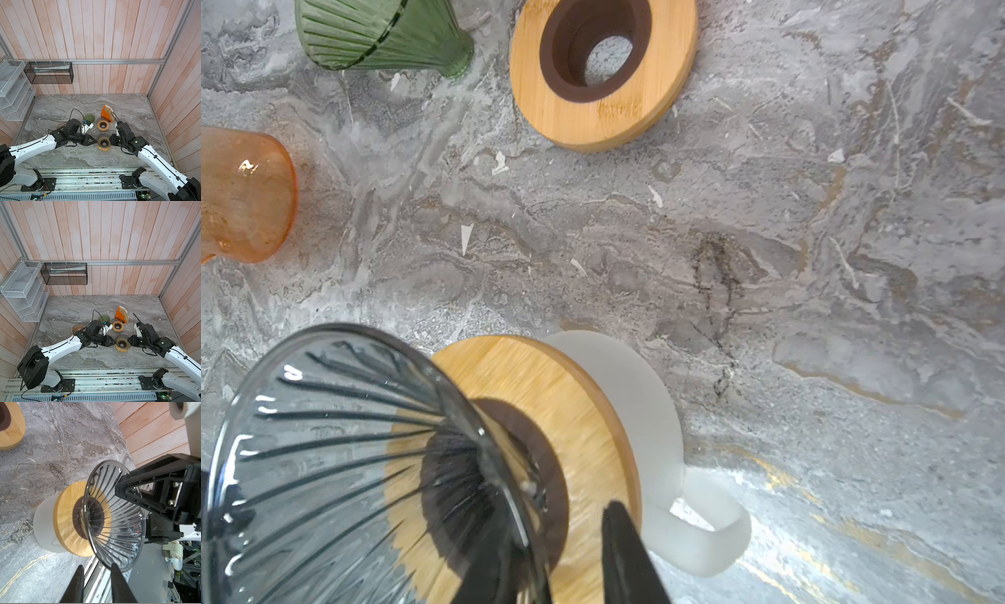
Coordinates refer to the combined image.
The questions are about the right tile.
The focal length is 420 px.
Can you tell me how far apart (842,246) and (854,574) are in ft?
0.424

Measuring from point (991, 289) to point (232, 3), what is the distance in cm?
61.9

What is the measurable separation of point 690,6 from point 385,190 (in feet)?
0.755

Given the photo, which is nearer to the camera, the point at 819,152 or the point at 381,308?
the point at 819,152

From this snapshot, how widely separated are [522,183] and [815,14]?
0.541ft

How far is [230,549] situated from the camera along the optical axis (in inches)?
4.27

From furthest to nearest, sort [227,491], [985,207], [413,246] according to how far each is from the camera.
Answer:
[413,246], [985,207], [227,491]

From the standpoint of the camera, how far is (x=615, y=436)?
0.418ft

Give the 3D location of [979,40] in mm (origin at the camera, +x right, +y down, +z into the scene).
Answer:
(147, -97, 180)

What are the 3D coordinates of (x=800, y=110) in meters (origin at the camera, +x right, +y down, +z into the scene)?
(0.090, -0.083, 0.201)

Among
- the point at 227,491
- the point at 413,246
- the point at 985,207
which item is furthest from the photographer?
the point at 413,246

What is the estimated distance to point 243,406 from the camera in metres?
0.105

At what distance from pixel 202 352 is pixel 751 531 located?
0.496 meters

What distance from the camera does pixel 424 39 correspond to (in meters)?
0.213

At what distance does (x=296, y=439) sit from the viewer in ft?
0.376

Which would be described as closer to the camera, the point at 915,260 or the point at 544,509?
the point at 544,509

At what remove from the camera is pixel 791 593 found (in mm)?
200

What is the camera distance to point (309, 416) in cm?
11.3

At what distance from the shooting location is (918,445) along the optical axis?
0.185 meters

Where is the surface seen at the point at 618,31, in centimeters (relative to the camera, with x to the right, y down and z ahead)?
(0.7, -13.8, 22.6)

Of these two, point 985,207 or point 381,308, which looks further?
point 381,308

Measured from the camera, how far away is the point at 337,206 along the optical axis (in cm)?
31.0

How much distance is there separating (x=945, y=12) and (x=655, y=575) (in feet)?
0.752
